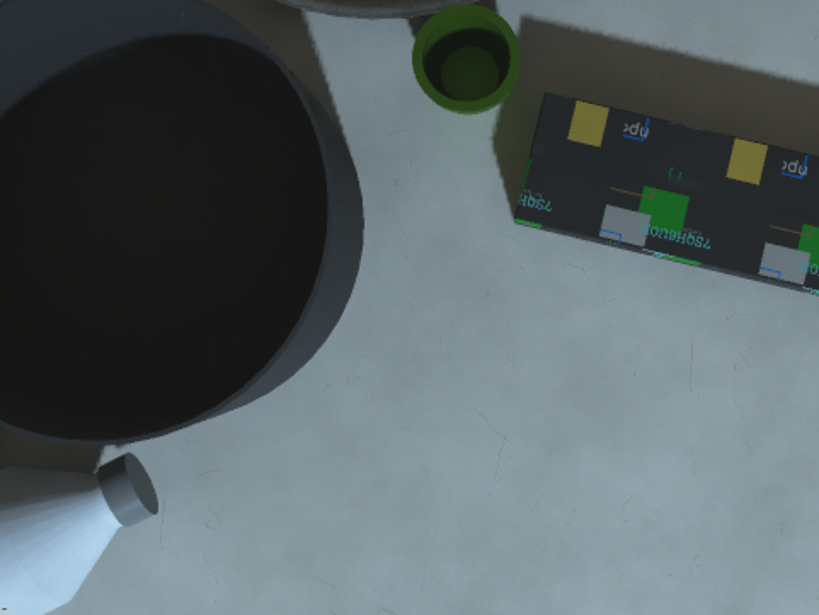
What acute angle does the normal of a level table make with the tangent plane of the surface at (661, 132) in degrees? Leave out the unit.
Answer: 90
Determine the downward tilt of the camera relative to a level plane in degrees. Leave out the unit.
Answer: 86
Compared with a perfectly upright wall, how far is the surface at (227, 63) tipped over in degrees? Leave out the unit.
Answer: 90
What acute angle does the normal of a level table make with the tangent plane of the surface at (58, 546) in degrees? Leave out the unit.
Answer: 53
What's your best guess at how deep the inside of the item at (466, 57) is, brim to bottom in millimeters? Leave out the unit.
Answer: 47
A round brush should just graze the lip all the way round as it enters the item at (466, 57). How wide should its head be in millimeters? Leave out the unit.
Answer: 39
